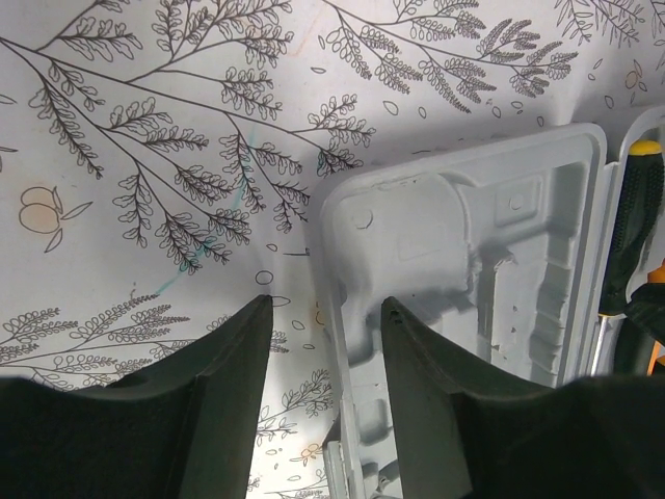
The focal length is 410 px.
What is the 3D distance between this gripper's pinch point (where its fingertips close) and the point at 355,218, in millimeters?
34

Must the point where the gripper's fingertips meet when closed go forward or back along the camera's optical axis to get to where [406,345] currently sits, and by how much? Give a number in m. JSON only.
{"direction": "back", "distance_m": 0.048}

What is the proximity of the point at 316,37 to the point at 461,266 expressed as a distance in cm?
10.9

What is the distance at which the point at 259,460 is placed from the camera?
0.583 ft

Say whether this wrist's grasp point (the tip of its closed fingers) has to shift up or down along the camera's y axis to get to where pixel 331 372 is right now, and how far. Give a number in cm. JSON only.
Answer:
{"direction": "down", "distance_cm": 2.9}

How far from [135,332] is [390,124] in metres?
0.113

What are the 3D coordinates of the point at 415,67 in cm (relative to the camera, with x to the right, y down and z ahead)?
(2.8, -6.4, 13.8)

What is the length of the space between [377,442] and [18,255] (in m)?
0.159

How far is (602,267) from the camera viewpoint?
0.183 metres

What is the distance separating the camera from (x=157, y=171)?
119 mm

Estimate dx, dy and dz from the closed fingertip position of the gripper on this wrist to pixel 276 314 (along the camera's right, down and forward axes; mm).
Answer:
(-18, 4, 4)

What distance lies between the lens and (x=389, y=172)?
5.24 inches

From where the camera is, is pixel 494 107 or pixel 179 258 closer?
pixel 179 258

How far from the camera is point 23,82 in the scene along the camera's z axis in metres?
0.100

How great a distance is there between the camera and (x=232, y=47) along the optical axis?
0.377ft

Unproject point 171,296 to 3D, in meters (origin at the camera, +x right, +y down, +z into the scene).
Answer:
(-0.055, 0.014, 0.135)

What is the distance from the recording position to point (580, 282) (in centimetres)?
18.1

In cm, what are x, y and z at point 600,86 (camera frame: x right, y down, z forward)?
(11.5, -7.3, 17.3)

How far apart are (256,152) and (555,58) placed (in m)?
0.125

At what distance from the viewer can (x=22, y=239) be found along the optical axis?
113 mm

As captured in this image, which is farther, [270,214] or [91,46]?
[270,214]

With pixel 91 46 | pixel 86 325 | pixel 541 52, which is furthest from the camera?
pixel 541 52

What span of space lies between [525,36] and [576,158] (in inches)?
1.97

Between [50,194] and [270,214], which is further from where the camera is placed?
[270,214]

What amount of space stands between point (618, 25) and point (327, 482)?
0.240 m

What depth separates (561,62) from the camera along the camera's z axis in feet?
0.526

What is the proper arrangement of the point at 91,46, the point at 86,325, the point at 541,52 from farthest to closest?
the point at 541,52
the point at 86,325
the point at 91,46
